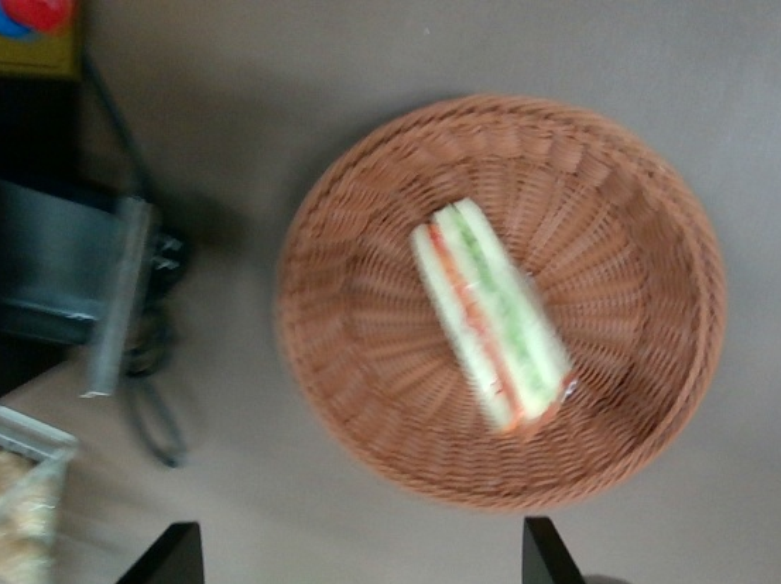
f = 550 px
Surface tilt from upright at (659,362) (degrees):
41°
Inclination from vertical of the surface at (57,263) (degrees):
73°
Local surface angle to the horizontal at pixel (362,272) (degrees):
3°
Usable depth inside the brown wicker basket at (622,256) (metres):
0.040 m
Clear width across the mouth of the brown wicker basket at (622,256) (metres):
0.274 m
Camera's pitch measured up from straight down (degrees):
22°
